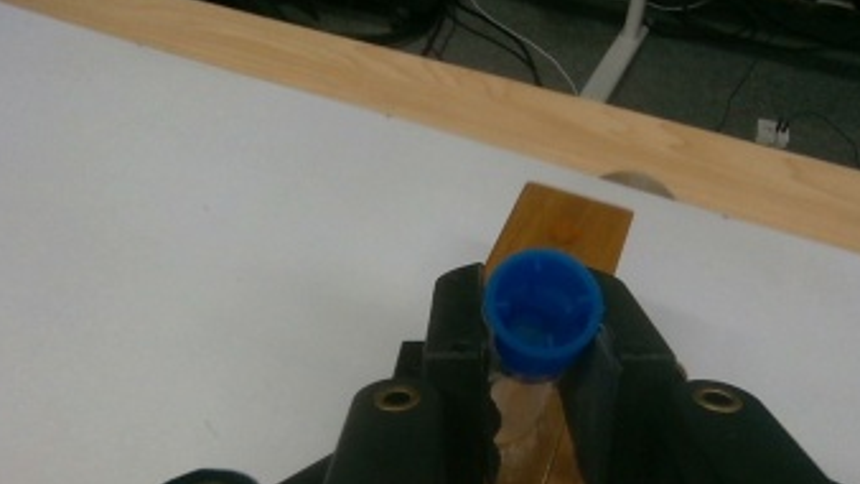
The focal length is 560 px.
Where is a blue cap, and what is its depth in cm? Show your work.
Position in the image: (543, 294)
Opposite edges: (543, 250), (543, 378)
Size in pixels = 378 - 250 = 128 px
Real size ≈ 2.0 cm
Distance from the camera = focal length * real size / size in pixels = 560 * 2.0 / 128 = 8.8 cm
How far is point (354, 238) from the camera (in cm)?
27.5
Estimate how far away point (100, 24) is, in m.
0.435
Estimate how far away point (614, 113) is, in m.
0.373
